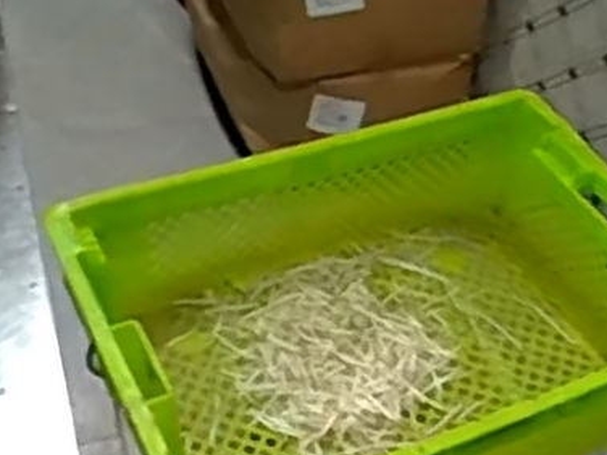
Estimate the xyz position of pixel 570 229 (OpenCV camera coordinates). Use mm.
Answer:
(315, 3, 1345)

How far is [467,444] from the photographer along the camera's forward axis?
102.7 centimetres

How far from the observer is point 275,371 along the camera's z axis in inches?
48.25

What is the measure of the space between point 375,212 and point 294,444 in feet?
1.187

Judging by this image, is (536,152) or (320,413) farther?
(536,152)

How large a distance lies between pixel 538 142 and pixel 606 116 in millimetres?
661

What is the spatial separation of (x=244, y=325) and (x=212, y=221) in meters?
0.125

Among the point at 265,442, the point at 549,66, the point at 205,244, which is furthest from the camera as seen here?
the point at 549,66

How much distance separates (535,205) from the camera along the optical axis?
137.1cm

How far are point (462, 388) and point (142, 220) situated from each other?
0.396m

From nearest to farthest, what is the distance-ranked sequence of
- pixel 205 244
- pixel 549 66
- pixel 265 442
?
pixel 265 442
pixel 205 244
pixel 549 66

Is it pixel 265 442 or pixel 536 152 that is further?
pixel 536 152

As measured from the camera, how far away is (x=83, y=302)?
1.088m

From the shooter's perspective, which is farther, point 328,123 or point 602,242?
point 328,123

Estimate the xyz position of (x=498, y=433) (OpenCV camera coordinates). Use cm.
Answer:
(17.9, 18.9, 104.8)

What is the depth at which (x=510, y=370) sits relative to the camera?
50.12 inches

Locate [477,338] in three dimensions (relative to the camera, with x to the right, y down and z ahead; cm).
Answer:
(20.0, 12.7, 131.5)

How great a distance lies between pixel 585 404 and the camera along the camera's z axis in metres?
1.084

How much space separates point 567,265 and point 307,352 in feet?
1.135

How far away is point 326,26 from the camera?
2.143 metres

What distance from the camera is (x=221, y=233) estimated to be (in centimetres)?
131.2

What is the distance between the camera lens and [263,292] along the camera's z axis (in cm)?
130.2

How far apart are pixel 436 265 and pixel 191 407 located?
368 millimetres
